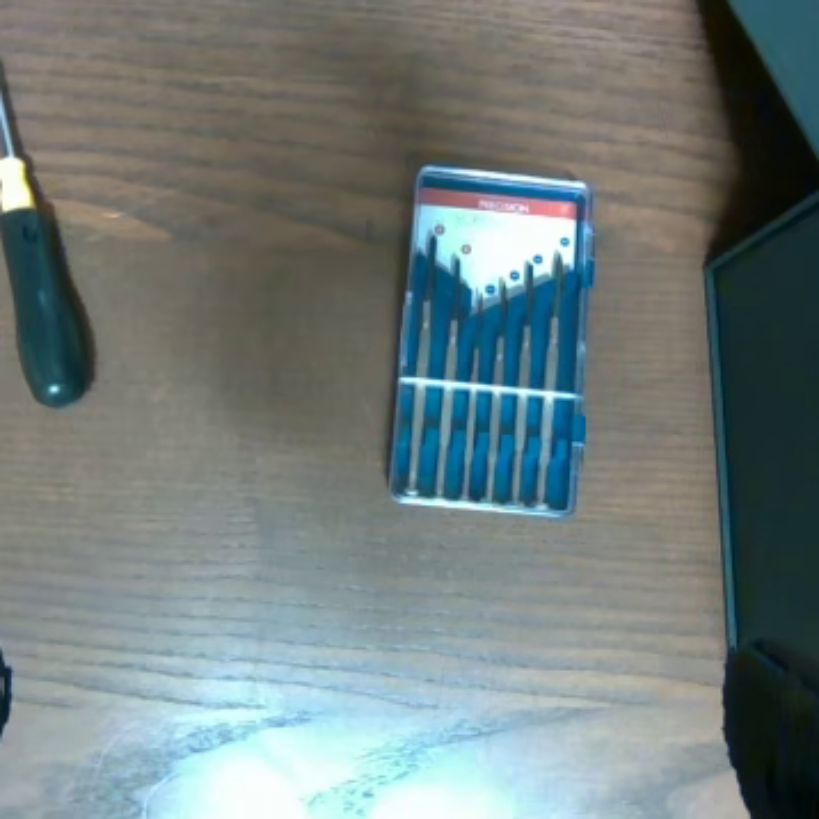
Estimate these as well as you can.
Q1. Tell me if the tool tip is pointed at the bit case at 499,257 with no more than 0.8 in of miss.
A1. No

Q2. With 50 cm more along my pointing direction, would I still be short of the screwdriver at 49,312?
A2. No

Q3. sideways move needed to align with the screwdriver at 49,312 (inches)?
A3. Around 4.7 in to the left.

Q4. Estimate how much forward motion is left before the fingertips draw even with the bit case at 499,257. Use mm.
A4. 222 mm.

